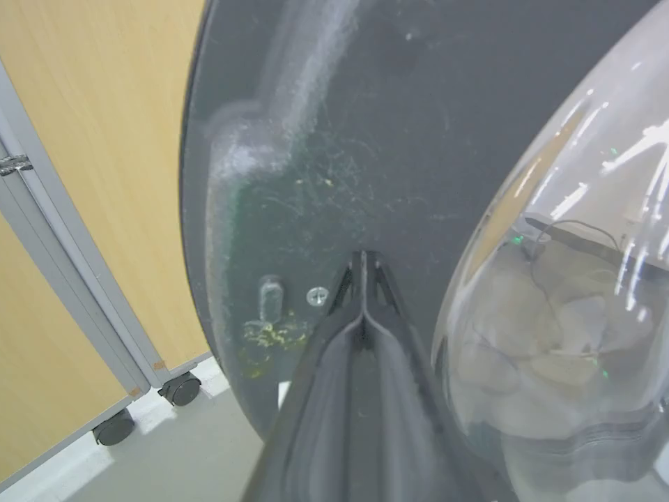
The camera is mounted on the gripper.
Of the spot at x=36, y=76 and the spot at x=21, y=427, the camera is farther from the spot at x=21, y=427.
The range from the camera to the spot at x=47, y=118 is 18 in.
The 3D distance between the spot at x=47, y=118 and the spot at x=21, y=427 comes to 19 in.
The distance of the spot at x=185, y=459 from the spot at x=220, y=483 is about 4 in.
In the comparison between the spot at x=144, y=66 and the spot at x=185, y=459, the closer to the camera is the spot at x=144, y=66.
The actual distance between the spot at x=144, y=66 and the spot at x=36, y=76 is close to 5 in.
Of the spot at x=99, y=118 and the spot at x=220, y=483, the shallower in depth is the spot at x=99, y=118.
